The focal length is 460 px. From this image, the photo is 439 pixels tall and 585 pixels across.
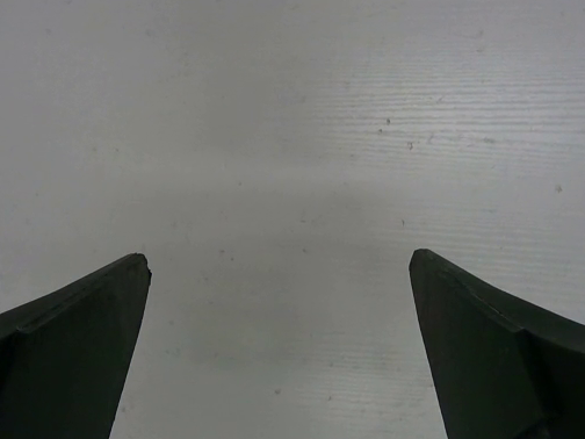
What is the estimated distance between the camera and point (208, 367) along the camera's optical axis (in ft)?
0.962

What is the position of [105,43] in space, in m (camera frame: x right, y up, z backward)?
(-0.116, 0.109, -0.279)

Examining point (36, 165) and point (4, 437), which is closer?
point (4, 437)

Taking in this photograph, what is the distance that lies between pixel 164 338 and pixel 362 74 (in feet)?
0.667

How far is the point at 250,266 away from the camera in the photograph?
282 millimetres

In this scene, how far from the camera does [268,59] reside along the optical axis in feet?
0.874

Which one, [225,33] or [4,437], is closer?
[4,437]

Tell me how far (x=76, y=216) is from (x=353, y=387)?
0.672 ft

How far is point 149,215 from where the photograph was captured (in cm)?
28.7

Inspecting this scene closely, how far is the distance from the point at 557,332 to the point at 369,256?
19.1 cm

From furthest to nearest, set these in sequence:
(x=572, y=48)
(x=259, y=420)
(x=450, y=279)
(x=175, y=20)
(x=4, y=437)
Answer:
(x=259, y=420), (x=175, y=20), (x=572, y=48), (x=450, y=279), (x=4, y=437)

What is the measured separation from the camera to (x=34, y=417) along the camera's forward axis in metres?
0.086

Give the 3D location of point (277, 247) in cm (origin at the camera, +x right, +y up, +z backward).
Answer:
(-0.9, -1.7, -27.8)

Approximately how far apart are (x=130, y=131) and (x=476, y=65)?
20.8 centimetres

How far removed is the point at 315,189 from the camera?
0.890 ft

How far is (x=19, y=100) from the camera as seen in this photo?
291mm

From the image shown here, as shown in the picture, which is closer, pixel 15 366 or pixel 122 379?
pixel 15 366

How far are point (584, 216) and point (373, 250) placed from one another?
11.8 cm

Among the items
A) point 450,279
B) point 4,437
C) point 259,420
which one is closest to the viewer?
point 4,437

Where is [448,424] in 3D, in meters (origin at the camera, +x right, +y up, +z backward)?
(0.039, -0.052, -0.117)

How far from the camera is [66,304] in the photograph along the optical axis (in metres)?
0.100

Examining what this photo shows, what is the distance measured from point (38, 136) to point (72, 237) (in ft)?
0.224

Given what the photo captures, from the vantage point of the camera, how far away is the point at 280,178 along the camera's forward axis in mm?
273
